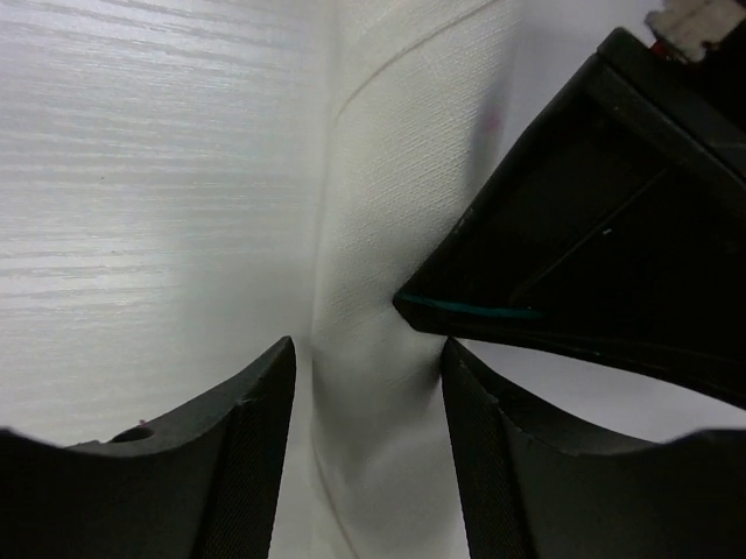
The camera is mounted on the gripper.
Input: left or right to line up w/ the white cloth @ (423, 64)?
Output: right
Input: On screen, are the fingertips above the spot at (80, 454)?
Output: yes
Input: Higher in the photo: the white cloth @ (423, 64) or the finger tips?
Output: the white cloth @ (423, 64)
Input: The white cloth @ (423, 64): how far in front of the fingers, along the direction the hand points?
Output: ~1.8 in
